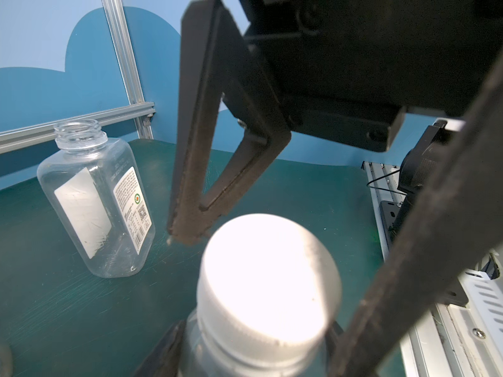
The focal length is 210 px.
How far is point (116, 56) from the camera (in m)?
0.575
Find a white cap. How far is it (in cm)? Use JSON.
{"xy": [269, 280], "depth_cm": 6.3}
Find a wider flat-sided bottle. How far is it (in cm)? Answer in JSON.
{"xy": [95, 202], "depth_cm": 19.6}
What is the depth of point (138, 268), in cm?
24.8
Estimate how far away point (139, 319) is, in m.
0.213
